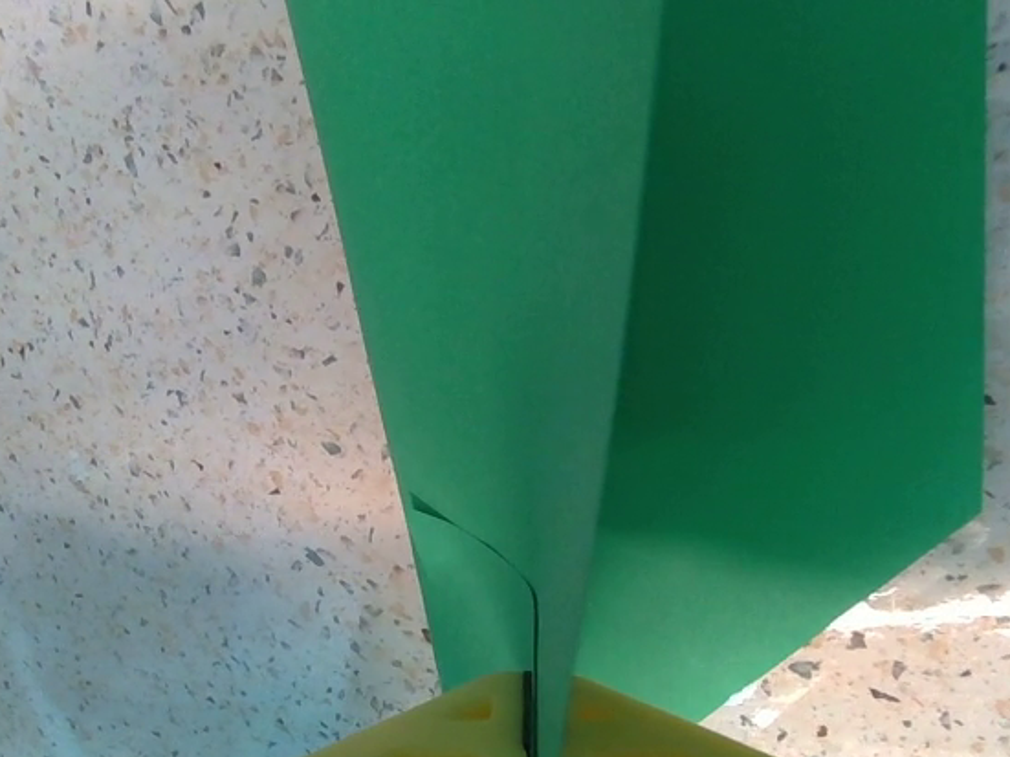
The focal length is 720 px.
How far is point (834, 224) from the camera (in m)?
0.09
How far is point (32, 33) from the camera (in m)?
0.14
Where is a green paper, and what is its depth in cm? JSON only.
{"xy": [712, 197], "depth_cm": 9.4}
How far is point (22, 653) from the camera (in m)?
0.22
